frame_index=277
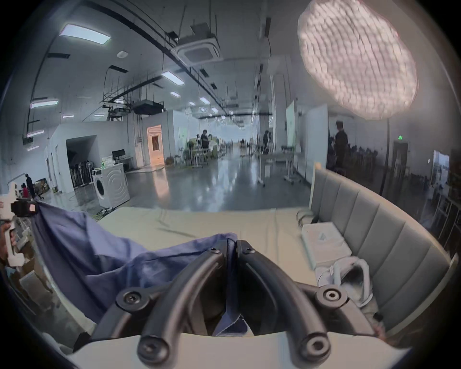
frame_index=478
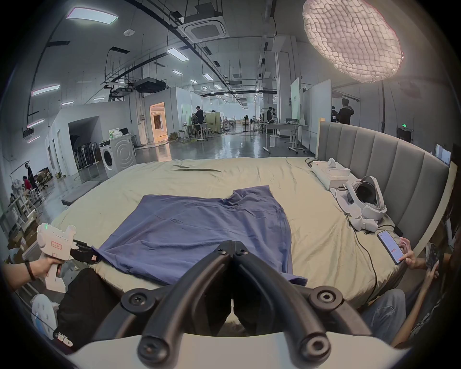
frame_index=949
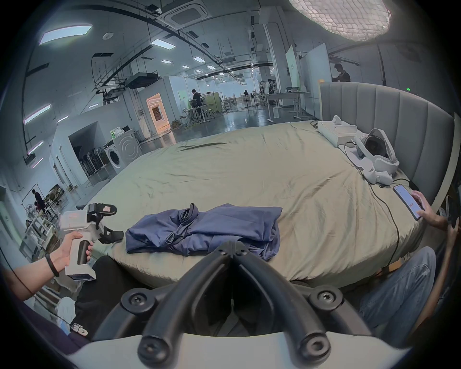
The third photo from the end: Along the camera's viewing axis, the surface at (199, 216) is 104 cm out.
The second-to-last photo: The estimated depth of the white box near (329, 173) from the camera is 63 cm.
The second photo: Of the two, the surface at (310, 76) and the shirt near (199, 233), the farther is the surface at (310, 76).
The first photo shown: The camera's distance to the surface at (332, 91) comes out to 66 cm.
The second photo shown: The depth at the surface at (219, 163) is 106 cm.
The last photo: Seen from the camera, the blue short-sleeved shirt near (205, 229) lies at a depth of 28 cm.
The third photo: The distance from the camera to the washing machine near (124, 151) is 214 cm.
